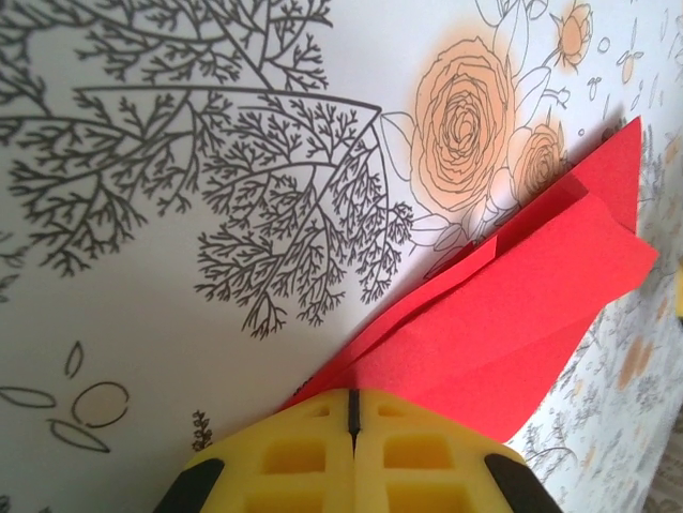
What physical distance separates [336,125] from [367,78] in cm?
1.1

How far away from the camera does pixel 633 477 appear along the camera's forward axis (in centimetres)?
40.9

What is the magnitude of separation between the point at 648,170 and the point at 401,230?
172mm

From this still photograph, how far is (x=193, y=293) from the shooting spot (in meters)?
0.065

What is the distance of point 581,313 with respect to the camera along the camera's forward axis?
14.6 cm

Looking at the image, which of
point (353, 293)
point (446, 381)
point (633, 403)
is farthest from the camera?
point (633, 403)

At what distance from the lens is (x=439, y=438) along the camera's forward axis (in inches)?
2.73

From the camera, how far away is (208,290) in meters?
0.067

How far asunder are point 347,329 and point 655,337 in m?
0.324

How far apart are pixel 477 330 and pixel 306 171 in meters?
0.069

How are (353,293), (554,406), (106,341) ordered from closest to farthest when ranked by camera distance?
(106,341)
(353,293)
(554,406)

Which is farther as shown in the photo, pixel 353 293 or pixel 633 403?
pixel 633 403

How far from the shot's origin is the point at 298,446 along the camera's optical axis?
71 mm

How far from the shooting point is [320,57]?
6.9 cm

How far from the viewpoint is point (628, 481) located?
1.312 ft

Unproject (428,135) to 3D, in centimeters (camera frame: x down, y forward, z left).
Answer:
(-2.6, 9.0, -1.9)

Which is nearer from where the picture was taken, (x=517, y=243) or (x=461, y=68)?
(x=461, y=68)

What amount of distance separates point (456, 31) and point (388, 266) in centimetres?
5.2

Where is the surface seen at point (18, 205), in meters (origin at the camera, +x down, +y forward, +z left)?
(-0.006, 0.049, 0.038)

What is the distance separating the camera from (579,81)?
12.9 centimetres

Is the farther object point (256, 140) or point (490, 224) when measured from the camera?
point (490, 224)

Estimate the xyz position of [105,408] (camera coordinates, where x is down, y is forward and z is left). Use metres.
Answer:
(0.022, 0.061, 0.035)

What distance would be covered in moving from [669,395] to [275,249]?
527 mm
